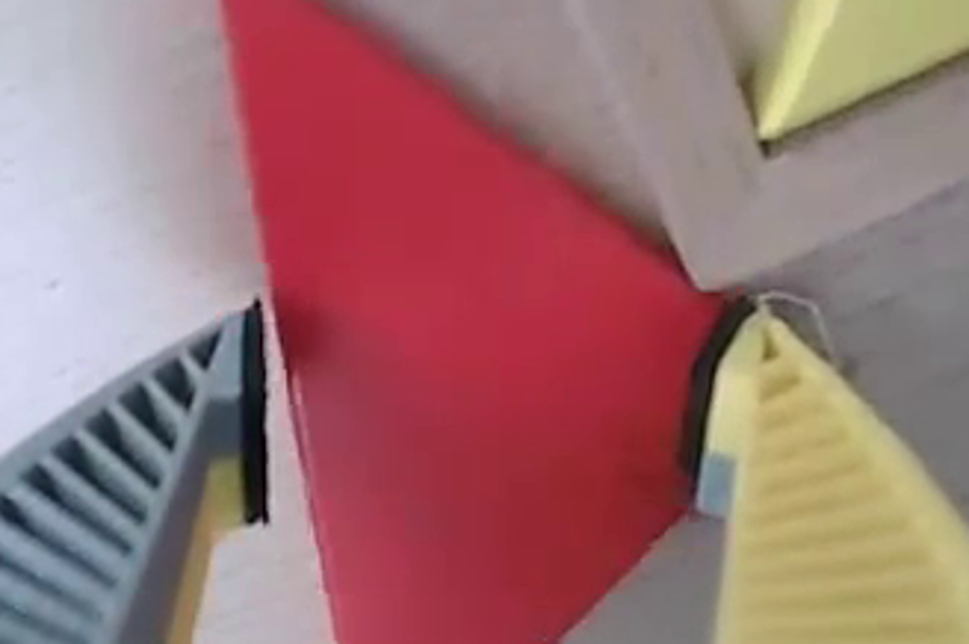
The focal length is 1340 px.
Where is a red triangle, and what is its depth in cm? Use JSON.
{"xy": [491, 347], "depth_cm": 12.5}
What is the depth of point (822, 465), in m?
0.10
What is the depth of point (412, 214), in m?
0.12
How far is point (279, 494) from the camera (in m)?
0.14
